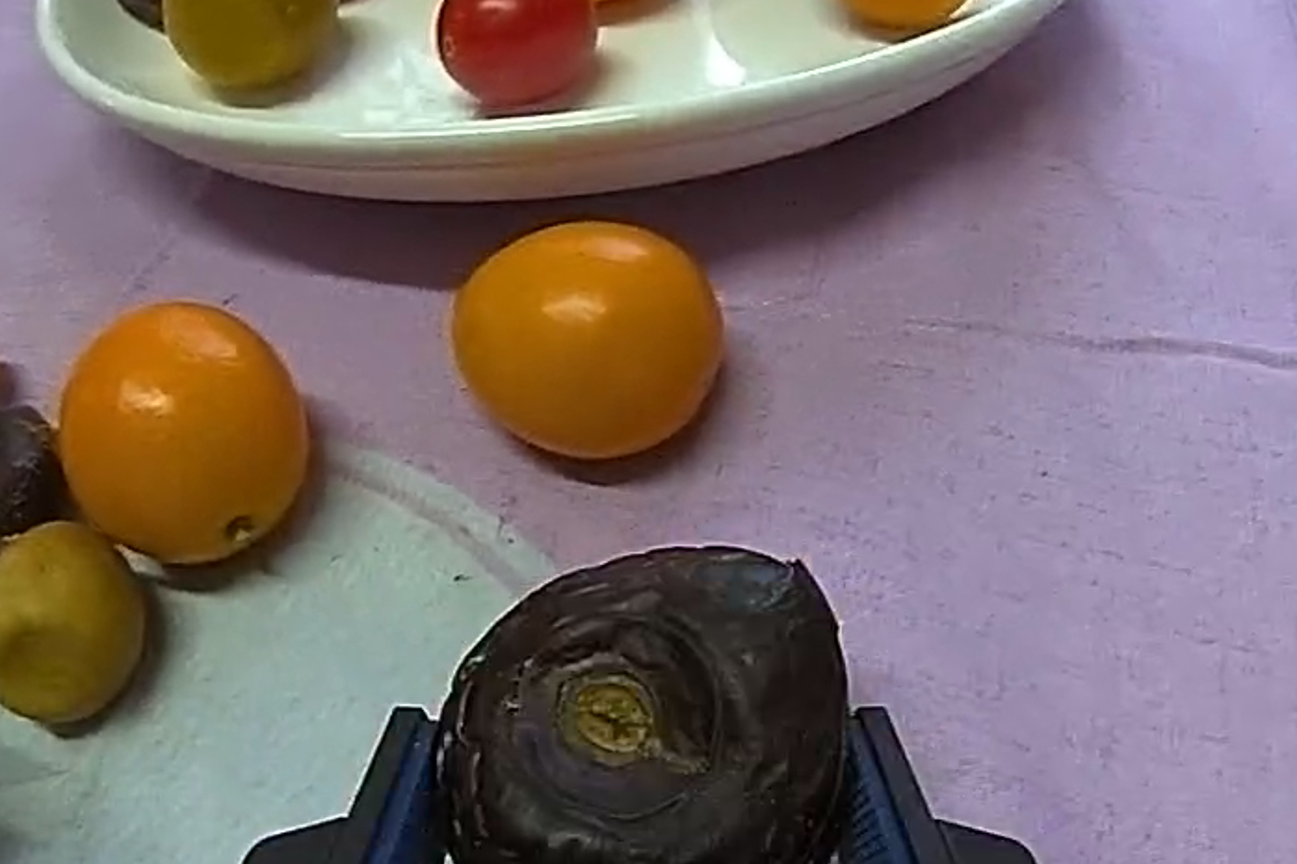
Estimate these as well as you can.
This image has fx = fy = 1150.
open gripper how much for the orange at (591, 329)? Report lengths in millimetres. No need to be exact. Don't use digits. Thirty-nine millimetres
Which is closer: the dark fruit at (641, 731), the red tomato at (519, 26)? The dark fruit
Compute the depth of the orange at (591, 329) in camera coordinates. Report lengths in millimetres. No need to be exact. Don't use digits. One hundred fifty-six millimetres
